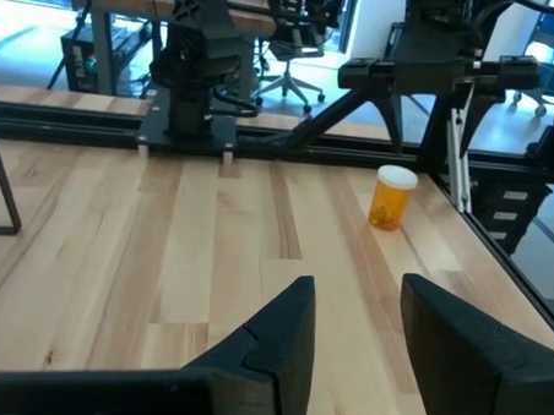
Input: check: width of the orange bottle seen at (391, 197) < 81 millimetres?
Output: Yes.
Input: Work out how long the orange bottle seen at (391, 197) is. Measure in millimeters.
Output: 74 millimetres.
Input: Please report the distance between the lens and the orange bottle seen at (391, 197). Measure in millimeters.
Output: 446 millimetres.
